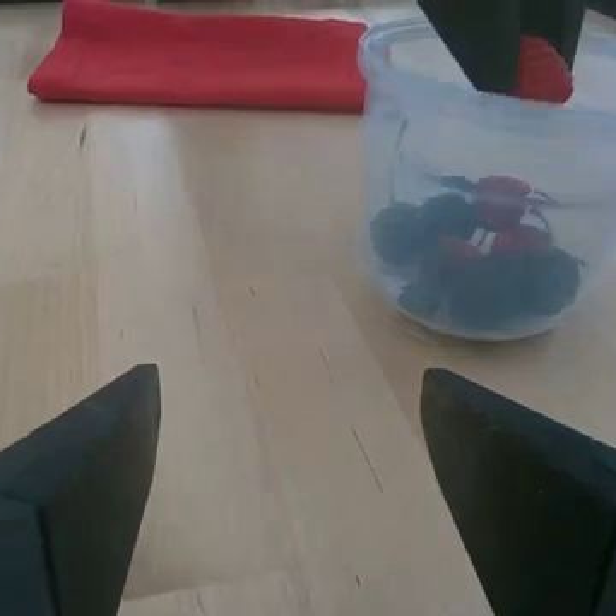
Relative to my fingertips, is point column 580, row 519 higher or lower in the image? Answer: In the image, point column 580, row 519 appears lower than the fingertips.
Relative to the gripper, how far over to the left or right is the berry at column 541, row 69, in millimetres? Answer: Approximately 91mm right.
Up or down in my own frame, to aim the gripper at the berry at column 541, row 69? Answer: Shift up.
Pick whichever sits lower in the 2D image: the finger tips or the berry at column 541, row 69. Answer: The finger tips are lower in the 2D image.
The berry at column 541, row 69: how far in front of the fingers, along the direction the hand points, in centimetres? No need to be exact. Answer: Approx. 11cm.
